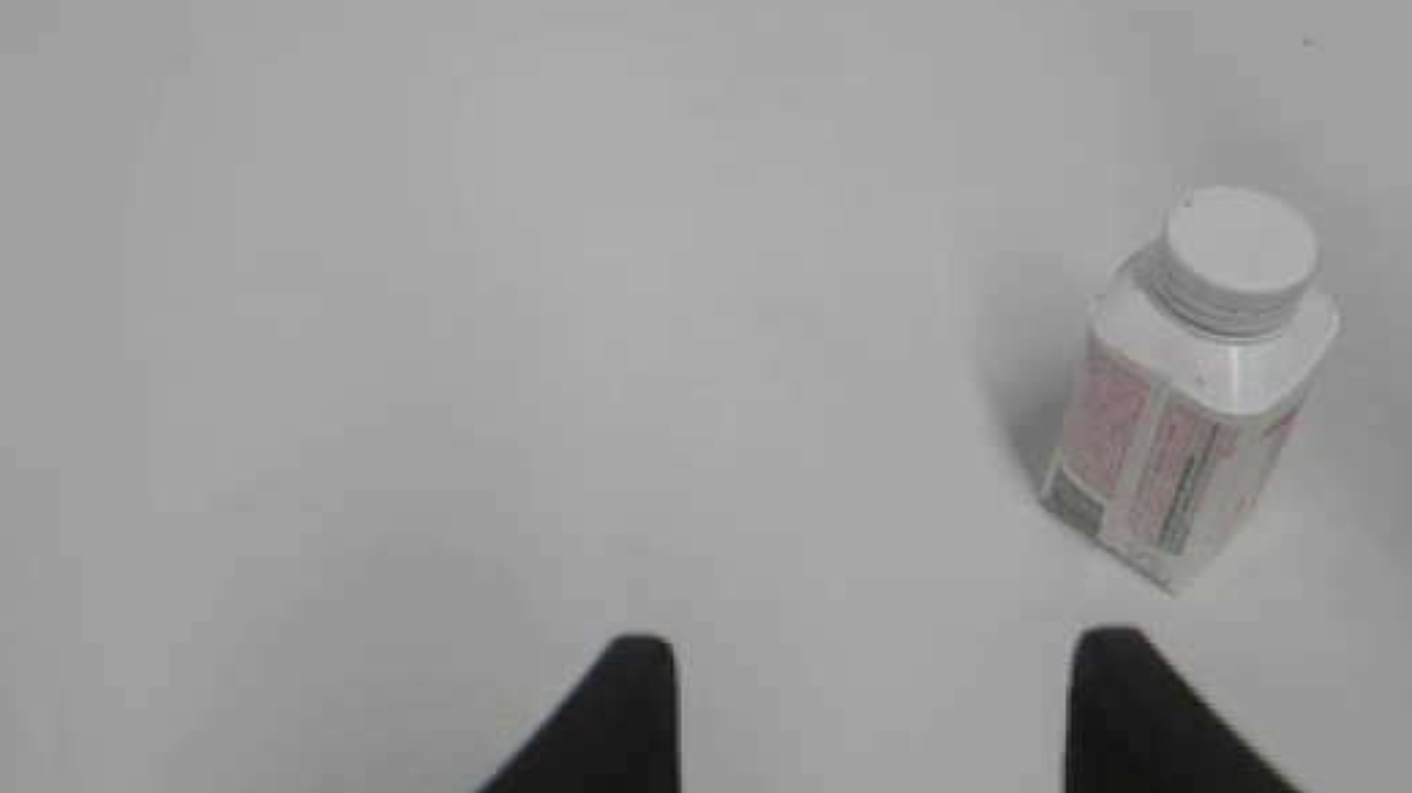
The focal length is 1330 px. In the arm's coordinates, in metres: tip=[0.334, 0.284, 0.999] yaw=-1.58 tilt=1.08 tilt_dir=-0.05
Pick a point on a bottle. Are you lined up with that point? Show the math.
Bottle: at (1184, 423)
Spot straight below the gripper: below the picture
Gap right in the picture ≈ 0.095 m
Gap up in the picture ≈ 0.156 m
Picture right, in the arm's axes = (cos(yaw), sin(yaw)) = (cos(-1.58), sin(-1.58)) = (-0.009, -1.000)
Picture up, in the arm's axes = (-sin(yaw), cos(yaw)) = (1.000, -0.009)
Move = gap right × picture right + gap up × picture up = 0.095 × (-0.009, -1.000) + 0.156 × (1.000, -0.009) = (0.155, -0.096) m
Goal = tip + move = (0.334, 0.284) + (0.155, -0.096) = (0.489, 0.188) m
Length of the move = √(0.155² + (-0.096)²) = 0.182 m
Lined up (within 0.02 m)? 0.182 ≥ 0.02, so no
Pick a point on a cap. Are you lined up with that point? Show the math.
Cap: at (1238, 254)
Spot straight below the gripper: below the picture
Gap right in the picture ≈ 0.099 m
Gap up in the picture ≈ 0.176 m
Picture right, in the arm's axes = (cos(yaw), sin(yaw)) = (cos(-1.58), sin(-1.58)) = (-0.009, -1.000)
Picture up, in the arm's axes = (-sin(yaw), cos(yaw)) = (1.000, -0.009)
Move = gap right × picture right + gap up × picture up = 0.099 × (-0.009, -1.000) + 0.176 × (1.000, -0.009) = (0.175, -0.101) m
Goal = tip + move = (0.334, 0.284) + (0.175, -0.101) = (0.509, 0.183) m
Length of the move = √(0.175² + (-0.101)²) = 0.202 m
Lined up (within 0.02 m)? 0.202 ≥ 0.02, so no
